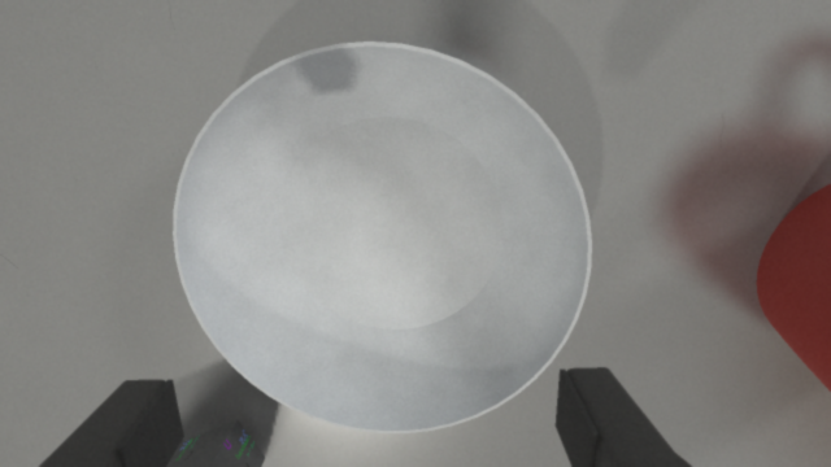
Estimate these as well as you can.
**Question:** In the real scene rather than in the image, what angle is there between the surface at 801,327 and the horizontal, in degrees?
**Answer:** Roughly 86 deg

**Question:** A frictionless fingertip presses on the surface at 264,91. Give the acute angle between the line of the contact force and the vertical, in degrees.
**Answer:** Roughly 67 deg

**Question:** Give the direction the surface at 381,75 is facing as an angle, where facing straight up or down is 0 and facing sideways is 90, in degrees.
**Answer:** Roughly 48 deg

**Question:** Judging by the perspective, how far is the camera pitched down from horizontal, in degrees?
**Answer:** Roughly 69 deg

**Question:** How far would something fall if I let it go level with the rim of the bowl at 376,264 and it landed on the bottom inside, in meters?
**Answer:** Roughly 0.034 m

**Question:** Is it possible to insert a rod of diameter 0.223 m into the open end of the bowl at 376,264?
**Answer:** No

